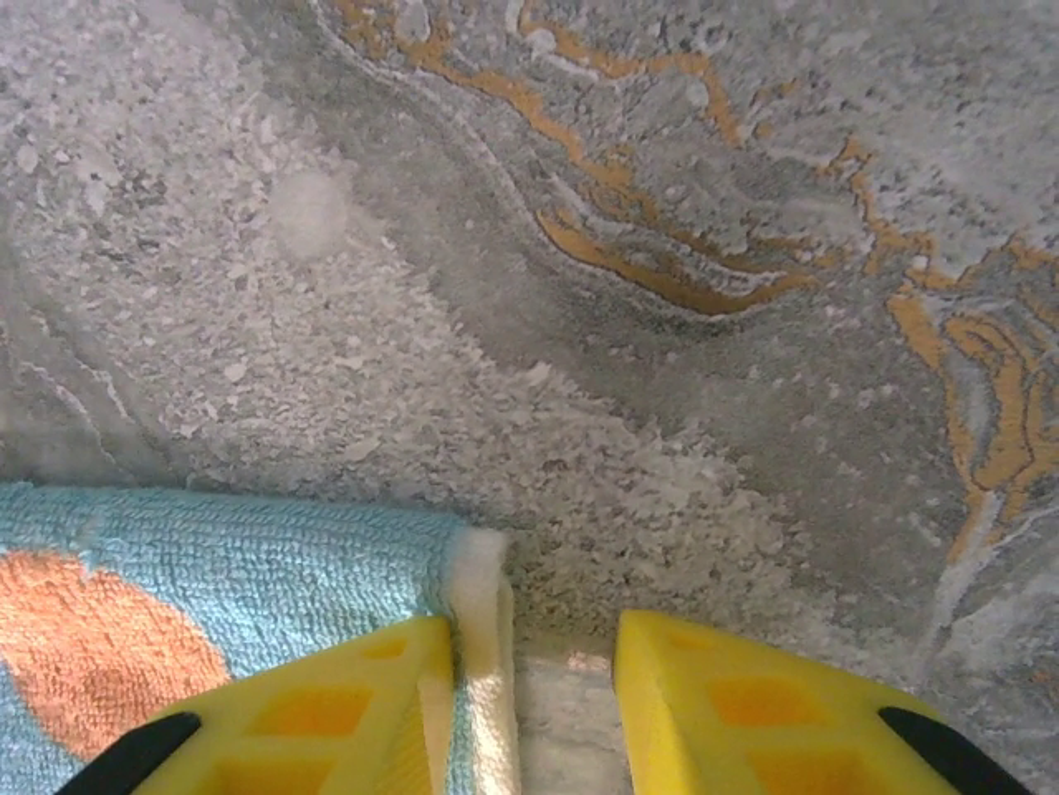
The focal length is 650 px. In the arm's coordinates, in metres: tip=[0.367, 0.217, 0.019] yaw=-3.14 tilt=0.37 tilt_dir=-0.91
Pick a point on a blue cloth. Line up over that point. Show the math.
Blue cloth: at (282, 580)
Spot straight below the gripper: (542, 633)
Error right in the image ≈ -0.037 m
Error up in the image ≈ 0.010 m
Image right, in the arm's axes = (cos(yaw), sin(yaw)) = (cos(-3.14), sin(-3.14)) = (-1.000, -0.002)
Image up, in the arm's axes = (-sin(yaw), cos(yaw)) = (0.002, -1.000)
Move = error right × image right + error up × image up = -0.037 × (-1.000, -0.002) + 0.010 × (0.002, -1.000) = (0.037, -0.010) m
Goal = tip + move = (0.367, 0.217) + (0.037, -0.010) = (0.404, 0.207) m
Length of the move = √(0.037² + (-0.010)²) = 0.038 m
Lined up before the move (within 0.02 m)? 0.038 ≥ 0.02, so no
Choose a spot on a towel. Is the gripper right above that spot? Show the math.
Towel: at (144, 597)
Spot straight below the gripper: (542, 633)
Error right in the image ≈ -0.061 m
Error up in the image ≈ 0.005 m
Image right, in the arm's axes = (cos(yaw), sin(yaw)) = (cos(-3.14), sin(-3.14)) = (-1.000, -0.002)
Image up, in the arm's axes = (-sin(yaw), cos(yaw)) = (0.002, -1.000)
Move = error right × image right + error up × image up = -0.061 × (-1.000, -0.002) + 0.005 × (0.002, -1.000) = (0.061, -0.005) m
Goal = tip + move = (0.367, 0.217) + (0.061, -0.005) = (0.428, 0.212) m
Length of the move = √(0.061² + (-0.005)²) = 0.061 m
Lined up (within 0.02 m)? 0.061 ≥ 0.02, so no
